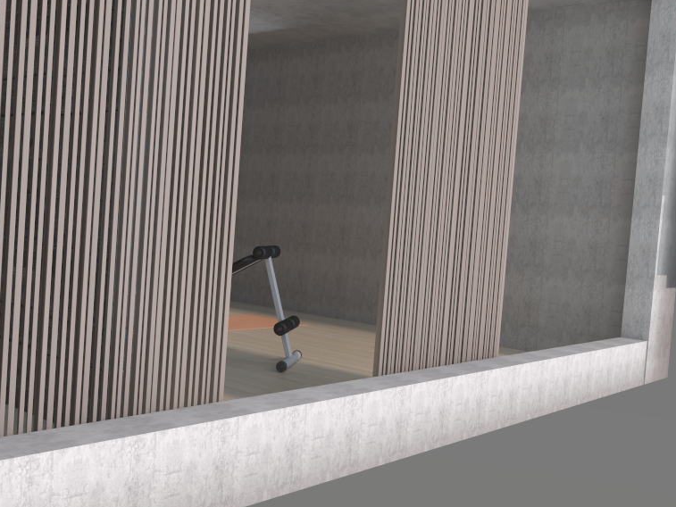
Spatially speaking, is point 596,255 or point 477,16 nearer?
point 477,16

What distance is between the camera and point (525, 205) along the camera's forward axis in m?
6.57

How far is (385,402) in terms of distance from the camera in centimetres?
318

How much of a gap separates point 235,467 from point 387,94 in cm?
545

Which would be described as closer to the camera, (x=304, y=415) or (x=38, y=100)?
(x=38, y=100)

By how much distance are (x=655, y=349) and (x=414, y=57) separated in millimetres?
3345

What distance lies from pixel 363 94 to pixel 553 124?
1.97m

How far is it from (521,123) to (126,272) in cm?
486

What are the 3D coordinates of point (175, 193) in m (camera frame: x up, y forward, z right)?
(0.19, 2.54, -0.52)

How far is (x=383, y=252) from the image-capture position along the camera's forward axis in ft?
11.6

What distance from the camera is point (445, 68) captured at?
3.71 m

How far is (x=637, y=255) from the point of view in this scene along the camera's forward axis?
18.7ft

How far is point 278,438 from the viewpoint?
270 cm

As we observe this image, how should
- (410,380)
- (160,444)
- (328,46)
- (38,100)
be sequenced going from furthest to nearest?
(328,46) → (410,380) → (160,444) → (38,100)

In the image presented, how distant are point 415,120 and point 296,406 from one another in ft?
4.83

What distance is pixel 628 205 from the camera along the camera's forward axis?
19.9 ft

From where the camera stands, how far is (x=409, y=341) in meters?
3.66

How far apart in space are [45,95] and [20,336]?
1595mm

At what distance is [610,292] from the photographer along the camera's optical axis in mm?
6119

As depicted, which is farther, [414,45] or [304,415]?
[414,45]

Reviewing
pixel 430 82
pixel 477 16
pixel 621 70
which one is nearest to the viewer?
pixel 430 82

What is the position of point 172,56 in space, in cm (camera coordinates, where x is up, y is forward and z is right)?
(63, 251, -53)

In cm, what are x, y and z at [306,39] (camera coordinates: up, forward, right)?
(216, 802, -32)
